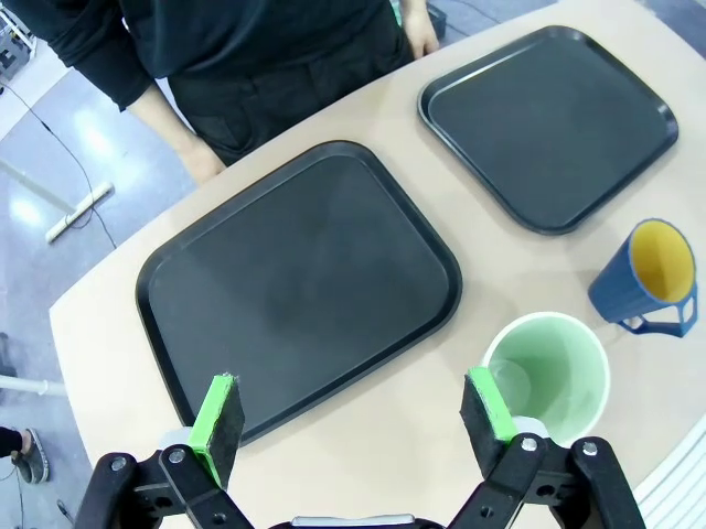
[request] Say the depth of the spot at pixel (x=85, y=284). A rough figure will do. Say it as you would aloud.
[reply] Four hundred ninety-four millimetres
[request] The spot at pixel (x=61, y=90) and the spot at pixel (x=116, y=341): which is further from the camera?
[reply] The spot at pixel (x=61, y=90)
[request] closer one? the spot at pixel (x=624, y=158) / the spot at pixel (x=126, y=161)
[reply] The spot at pixel (x=624, y=158)
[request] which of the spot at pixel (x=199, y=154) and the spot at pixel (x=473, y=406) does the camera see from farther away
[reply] The spot at pixel (x=199, y=154)
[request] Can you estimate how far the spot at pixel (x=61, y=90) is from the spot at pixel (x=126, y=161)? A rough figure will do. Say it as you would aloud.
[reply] One thousand three hundred eighteen millimetres
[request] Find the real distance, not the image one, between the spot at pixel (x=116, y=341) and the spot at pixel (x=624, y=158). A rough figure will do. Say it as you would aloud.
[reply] Seven hundred three millimetres
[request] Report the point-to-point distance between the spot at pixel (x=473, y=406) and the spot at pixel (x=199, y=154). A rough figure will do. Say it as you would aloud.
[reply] Five hundred ninety-four millimetres
